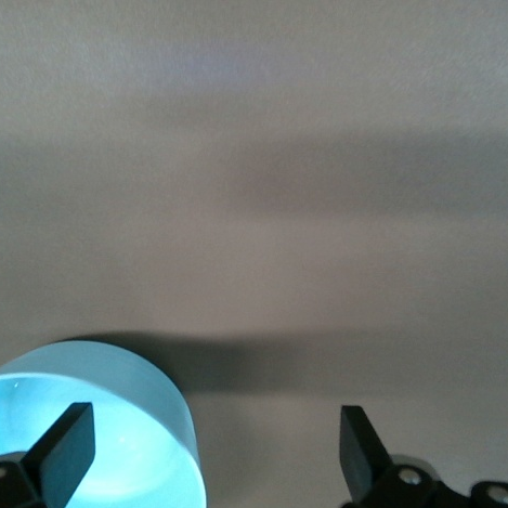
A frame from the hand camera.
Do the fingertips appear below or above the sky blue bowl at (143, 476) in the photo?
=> above
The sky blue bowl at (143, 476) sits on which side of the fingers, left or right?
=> left
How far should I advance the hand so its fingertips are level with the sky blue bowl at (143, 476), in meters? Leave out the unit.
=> 0.045
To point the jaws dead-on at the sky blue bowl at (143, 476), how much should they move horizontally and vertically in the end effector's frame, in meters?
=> left by 0.043, down by 0.056
